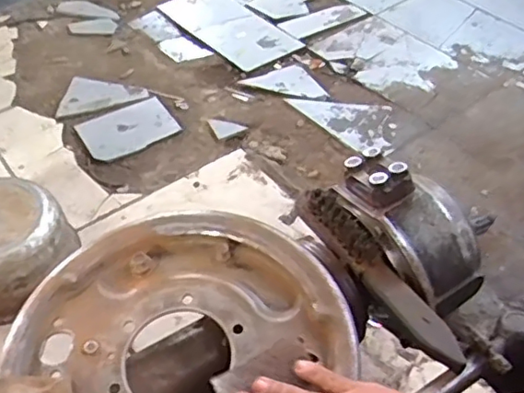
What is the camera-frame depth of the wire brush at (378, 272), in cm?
57.8
